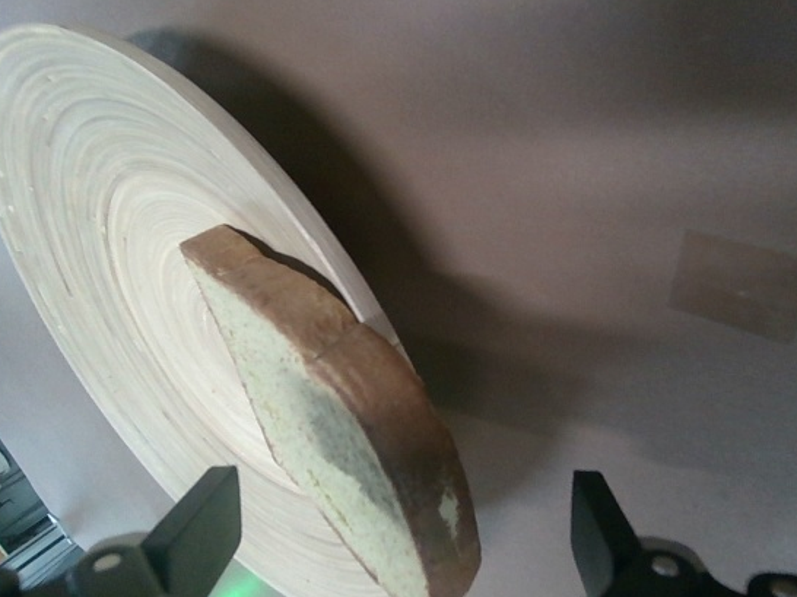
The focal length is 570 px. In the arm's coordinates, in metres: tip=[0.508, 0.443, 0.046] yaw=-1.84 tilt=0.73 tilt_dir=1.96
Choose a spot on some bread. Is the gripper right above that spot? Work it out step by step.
Bread: pixel (352, 428)
Spot straight below the gripper: (411, 483)
Error right in the image ~ -0.006 m
Error up in the image ~ 0.030 m
Image right, in the arm's axes = (cos(yaw), sin(yaw)) = (cos(-1.84), sin(-1.84)) = (-0.266, -0.964)
Image up, in the arm's axes = (-sin(yaw), cos(yaw)) = (0.964, -0.266)
Move = error right * image right + error up * image up = -0.006 * (-0.266, -0.964) + 0.030 * (0.964, -0.266) = (0.031, -0.002) m
Target = tip + move = (0.508, 0.443) + (0.031, -0.002) = (0.539, 0.441) m
Length of the move = sqrt(0.031**2 + (-0.002)**2) = 0.031 m
Lined up (within 0.02 m)? 0.031 >= 0.02, so no
